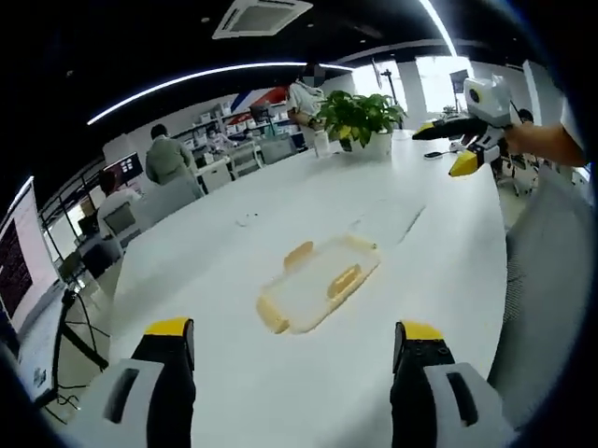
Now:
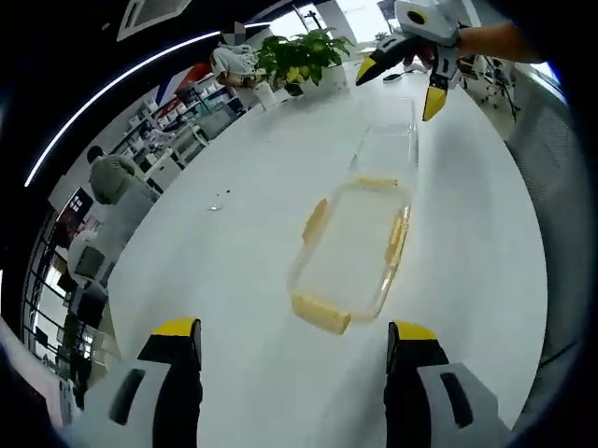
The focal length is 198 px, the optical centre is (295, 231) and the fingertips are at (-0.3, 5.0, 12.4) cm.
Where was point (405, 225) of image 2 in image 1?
[361, 276]
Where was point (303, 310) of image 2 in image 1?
[261, 309]
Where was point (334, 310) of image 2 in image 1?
[279, 314]
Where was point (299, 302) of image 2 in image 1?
[261, 303]
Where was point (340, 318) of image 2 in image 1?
[280, 321]
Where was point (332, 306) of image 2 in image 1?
[279, 312]
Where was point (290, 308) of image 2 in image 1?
[255, 305]
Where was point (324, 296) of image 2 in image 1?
[279, 305]
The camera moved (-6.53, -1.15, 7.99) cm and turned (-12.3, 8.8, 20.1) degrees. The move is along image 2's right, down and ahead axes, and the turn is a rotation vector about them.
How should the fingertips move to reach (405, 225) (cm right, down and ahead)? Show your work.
Match in image 1: (361, 276)
Lens distortion: too large to triangulate
Depth by eye ≈ 19.6 cm
Right of the camera ≈ 12.2 cm
Down from the camera ≈ -0.7 cm
Offset = (right, down, depth) − fingertips = (12.2, -0.7, 19.6) − (-0.3, 5.0, 12.4) = (12.5, -5.7, 7.2) cm
If I closed now, would that point be between the fingertips? no
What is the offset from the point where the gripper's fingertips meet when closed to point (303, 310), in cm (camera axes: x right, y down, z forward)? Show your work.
Match in image 1: (261, 309)
Lens distortion: small
With the camera's turn undone = (261, 309) rotated by (12.3, -8.8, -20.1) degrees = (254, 277)
Disparity in x = 254 − 303 = -49 px
Pixels from centre = 254 − 295 = -41 px
Depth = (focal length × move right − pixels from centre × move ahead) ÷ disparity = (198 × (-6.53) − (-41) × 7.99) ÷ (-49) = (-1292.94 − (-327.59)) ÷ (-49) = -965.35 ÷ (-49) = 19.7 cm
Right of the camera ≈ 0.8 cm
Down from the camera ≈ 8.3 cm
Offset = (right, down, depth) − fingertips = (0.8, 8.3, 19.7) − (-0.3, 5.0, 12.4) = (1.1, 3.3, 7.3) cm
If I closed now, would that point be between the fingertips? no
